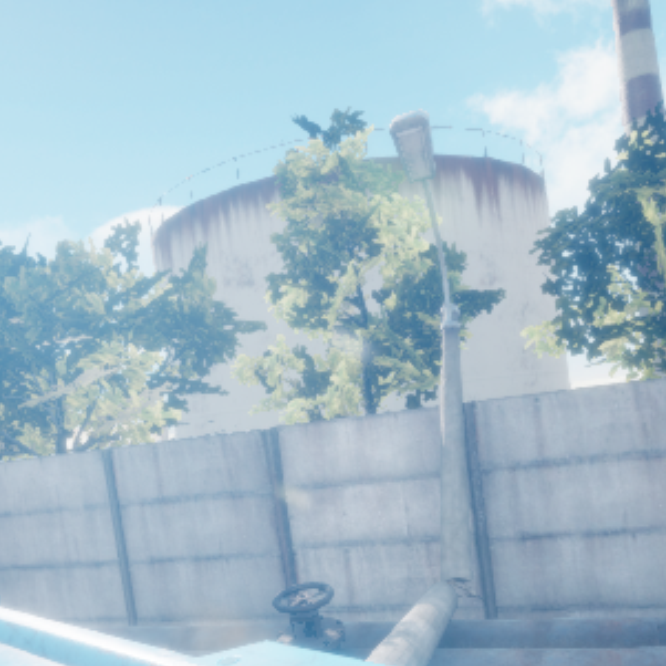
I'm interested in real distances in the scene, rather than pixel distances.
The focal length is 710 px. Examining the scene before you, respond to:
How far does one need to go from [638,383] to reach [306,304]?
9264 millimetres

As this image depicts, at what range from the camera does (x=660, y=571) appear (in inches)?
342

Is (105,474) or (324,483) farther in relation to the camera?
(105,474)

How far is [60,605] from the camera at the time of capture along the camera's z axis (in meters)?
11.5

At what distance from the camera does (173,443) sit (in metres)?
10.9

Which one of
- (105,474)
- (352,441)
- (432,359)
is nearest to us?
(352,441)

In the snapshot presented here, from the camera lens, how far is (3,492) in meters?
11.9

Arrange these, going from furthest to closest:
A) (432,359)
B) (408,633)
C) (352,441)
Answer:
(432,359), (352,441), (408,633)

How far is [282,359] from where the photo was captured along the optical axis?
1677 cm

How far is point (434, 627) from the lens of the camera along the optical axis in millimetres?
6640

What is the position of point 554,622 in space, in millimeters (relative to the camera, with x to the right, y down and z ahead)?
(2376, 3136, 7280)

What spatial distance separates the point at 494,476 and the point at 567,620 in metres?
2.46

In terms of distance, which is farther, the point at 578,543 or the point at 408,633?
the point at 578,543

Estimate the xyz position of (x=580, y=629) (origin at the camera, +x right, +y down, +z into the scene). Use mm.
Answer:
(2598, 3132, 7104)

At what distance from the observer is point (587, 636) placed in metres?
7.02

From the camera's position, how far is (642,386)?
29.4 ft

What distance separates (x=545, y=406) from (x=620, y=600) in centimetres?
268

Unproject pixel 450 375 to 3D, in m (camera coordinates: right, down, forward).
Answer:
(1.59, 0.63, 9.66)

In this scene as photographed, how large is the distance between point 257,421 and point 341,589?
69778mm

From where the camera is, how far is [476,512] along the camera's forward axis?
9.42 metres

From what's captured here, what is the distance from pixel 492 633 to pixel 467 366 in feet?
235

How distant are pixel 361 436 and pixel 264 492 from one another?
1.72 metres

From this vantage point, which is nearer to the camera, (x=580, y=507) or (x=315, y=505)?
(x=580, y=507)
